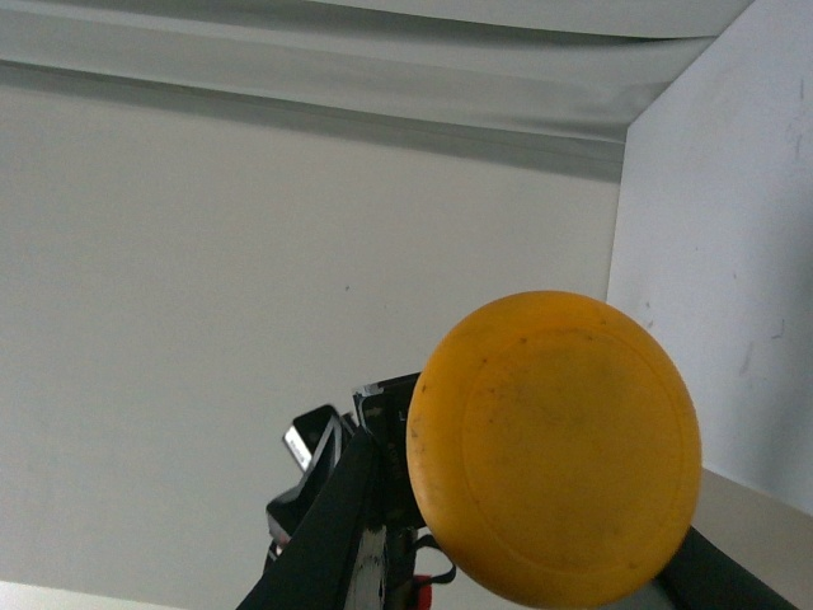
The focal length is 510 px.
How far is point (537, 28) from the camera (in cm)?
56.8
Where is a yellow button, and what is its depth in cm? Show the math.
Position in the image: (554, 437)
Opposite edges: (407, 449), (699, 449)
Span in pixels = 699 - 407 = 292 px
True span ~ 3.9 cm
Depth = focal length * true span / span in pixels = 510 * 3.9 / 292 = 6.8 cm
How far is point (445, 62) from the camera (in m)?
0.645
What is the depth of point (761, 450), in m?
0.415
